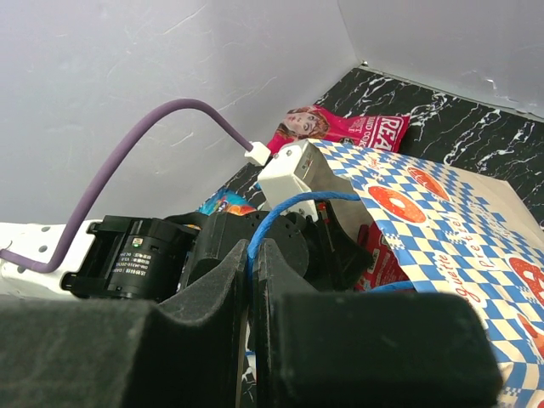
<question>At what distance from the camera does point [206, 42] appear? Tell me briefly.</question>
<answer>The image puts point [206, 42] at a depth of 67.0 cm.</answer>
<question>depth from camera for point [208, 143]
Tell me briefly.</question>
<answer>The z-distance from the camera to point [208, 143] is 78.7 cm.</answer>
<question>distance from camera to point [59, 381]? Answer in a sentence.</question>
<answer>In this image, the depth of point [59, 381] is roughly 2.9 cm.</answer>
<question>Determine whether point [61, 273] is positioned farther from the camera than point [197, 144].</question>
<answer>no</answer>
